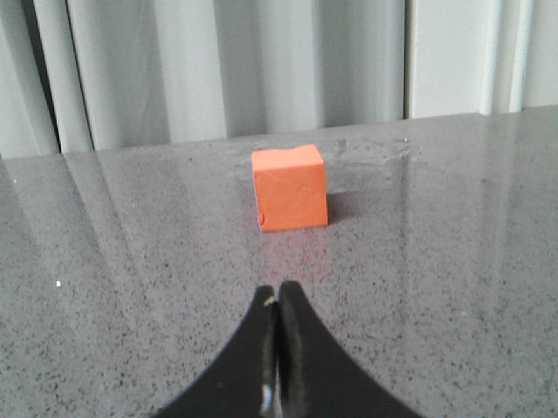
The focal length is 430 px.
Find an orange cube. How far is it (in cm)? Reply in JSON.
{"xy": [289, 176], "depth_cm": 35.5}
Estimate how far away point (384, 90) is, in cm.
68.6
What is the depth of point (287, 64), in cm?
67.9
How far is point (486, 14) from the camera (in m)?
0.63
